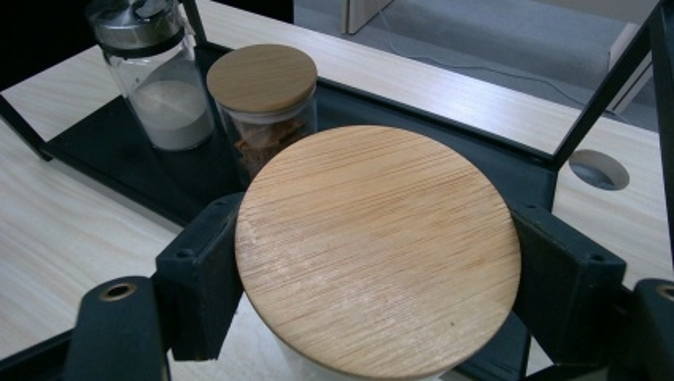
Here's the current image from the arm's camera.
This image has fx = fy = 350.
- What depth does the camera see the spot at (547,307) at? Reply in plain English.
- 0.074 m, roughly.
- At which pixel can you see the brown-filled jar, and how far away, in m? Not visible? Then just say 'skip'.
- (266,102), 0.195 m
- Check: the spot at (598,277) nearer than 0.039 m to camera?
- no
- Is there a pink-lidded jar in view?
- no
